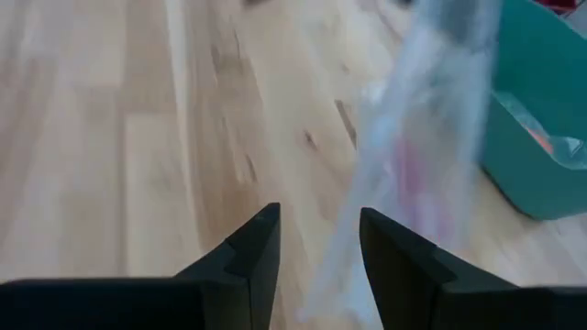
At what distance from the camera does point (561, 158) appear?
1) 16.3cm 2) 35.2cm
2)
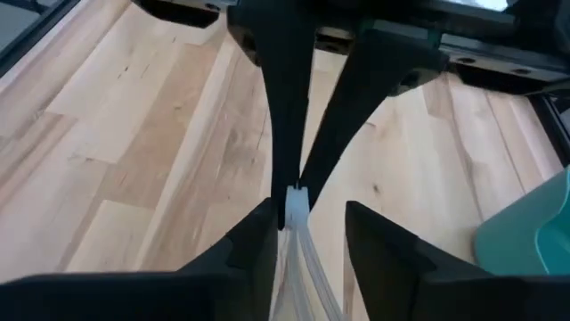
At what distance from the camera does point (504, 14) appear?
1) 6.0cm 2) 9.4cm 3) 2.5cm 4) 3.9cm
2)
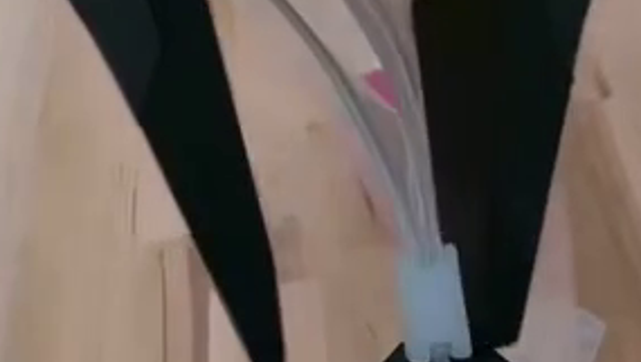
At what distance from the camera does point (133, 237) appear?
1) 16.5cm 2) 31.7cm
2)
